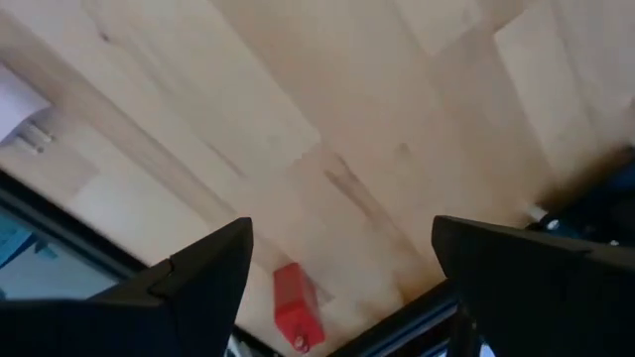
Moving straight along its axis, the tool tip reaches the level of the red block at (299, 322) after 10 centimetres.
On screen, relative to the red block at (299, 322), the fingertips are higher.
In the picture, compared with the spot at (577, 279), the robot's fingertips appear higher.
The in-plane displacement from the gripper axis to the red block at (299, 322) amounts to 2 centimetres left and 14 centimetres down.
